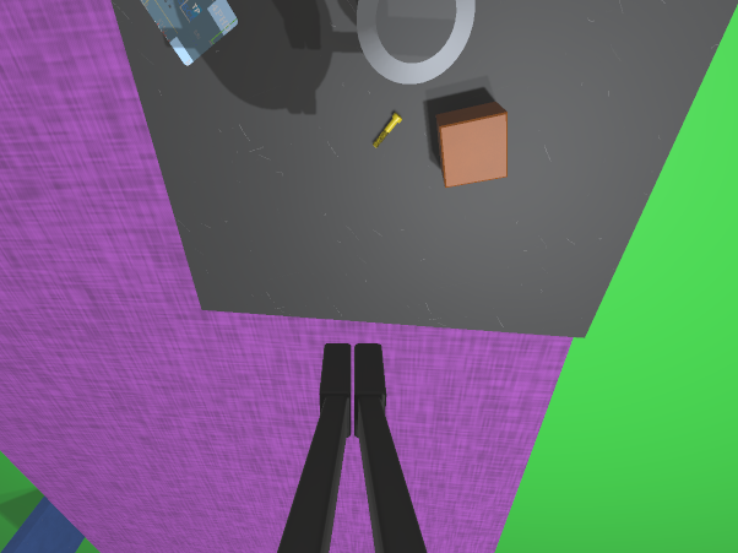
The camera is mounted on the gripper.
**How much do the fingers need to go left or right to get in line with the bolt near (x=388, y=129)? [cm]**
right by 2.6

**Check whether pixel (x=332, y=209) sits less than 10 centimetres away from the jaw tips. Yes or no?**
No

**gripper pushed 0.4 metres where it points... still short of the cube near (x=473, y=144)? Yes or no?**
No

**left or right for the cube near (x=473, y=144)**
right

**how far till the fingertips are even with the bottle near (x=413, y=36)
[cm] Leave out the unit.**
7.9

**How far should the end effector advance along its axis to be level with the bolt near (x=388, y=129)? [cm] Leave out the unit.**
21.4

